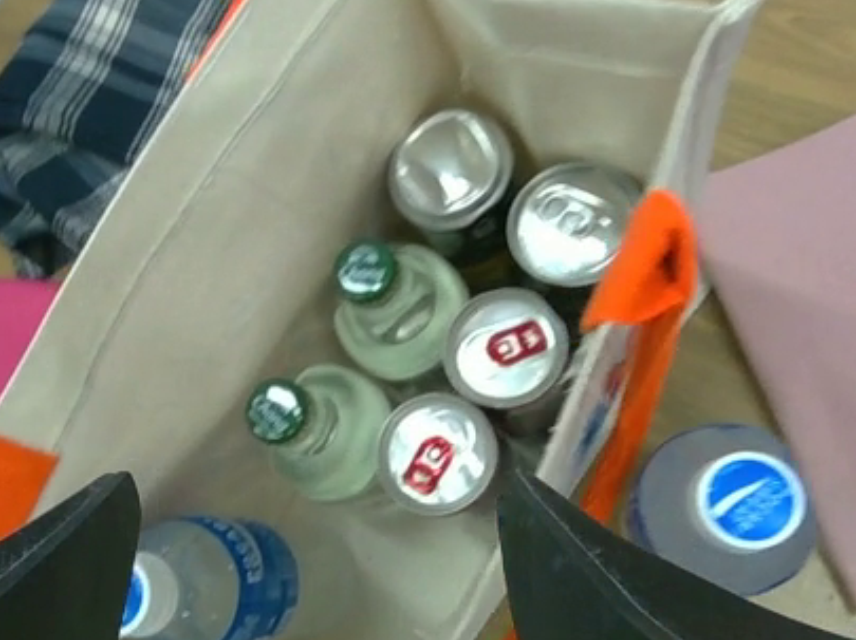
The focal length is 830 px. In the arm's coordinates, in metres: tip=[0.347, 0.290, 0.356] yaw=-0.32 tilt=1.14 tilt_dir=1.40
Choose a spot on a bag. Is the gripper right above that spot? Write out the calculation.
Bag: at (195, 296)
Spot straight below the gripper: (518, 555)
Gap right in the picture ~ -0.098 m
Gap up in the picture ~ 0.094 m
Picture right, in the arm's axes = (cos(yaw), sin(yaw)) = (cos(-0.32), sin(-0.32)) = (0.949, -0.315)
Picture up, in the arm's axes = (-sin(yaw), cos(yaw)) = (0.315, 0.949)
Move = gap right * picture right + gap up * picture up = -0.098 * (0.949, -0.315) + 0.094 * (0.315, 0.949) = (-0.063, 0.120) m
Goal = tip + move = (0.347, 0.290) + (-0.063, 0.120) = (0.284, 0.410) m
Distance to move = sqrt((-0.063)**2 + 0.120**2) = 0.136 m
Lined up (within 0.02 m)? 0.136 >= 0.02, so no
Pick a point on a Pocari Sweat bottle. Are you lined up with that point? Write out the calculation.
Pocari Sweat bottle: at (222, 588)
Spot straight below the gripper: (518, 555)
Gap right in the picture ~ -0.101 m
Gap up in the picture ~ -0.017 m
Picture right, in the arm's axes = (cos(yaw), sin(yaw)) = (cos(-0.32), sin(-0.32)) = (0.949, -0.315)
Picture up, in the arm's axes = (-sin(yaw), cos(yaw)) = (0.315, 0.949)
Move = gap right * picture right + gap up * picture up = -0.101 * (0.949, -0.315) + (-0.017) * (0.315, 0.949) = (-0.101, 0.016) m
Goal = tip + move = (0.347, 0.290) + (-0.101, 0.016) = (0.246, 0.306) m
Distance to move = sqrt((-0.101)**2 + 0.016**2) = 0.102 m
Lined up (within 0.02 m)? 0.102 >= 0.02, so no
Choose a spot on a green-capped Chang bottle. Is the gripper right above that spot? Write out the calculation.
Green-capped Chang bottle: at (322, 419)
Spot straight below the gripper: (518, 555)
Gap right in the picture ~ -0.063 m
Gap up in the picture ~ 0.052 m
Picture right, in the arm's axes = (cos(yaw), sin(yaw)) = (cos(-0.32), sin(-0.32)) = (0.949, -0.315)
Picture up, in the arm's axes = (-sin(yaw), cos(yaw)) = (0.315, 0.949)
Move = gap right * picture right + gap up * picture up = -0.063 * (0.949, -0.315) + 0.052 * (0.315, 0.949) = (-0.043, 0.069) m
Goal = tip + move = (0.347, 0.290) + (-0.043, 0.069) = (0.304, 0.359) m
Distance to move = sqrt((-0.043)**2 + 0.069**2) = 0.081 m
Lined up (within 0.02 m)? 0.081 >= 0.02, so no
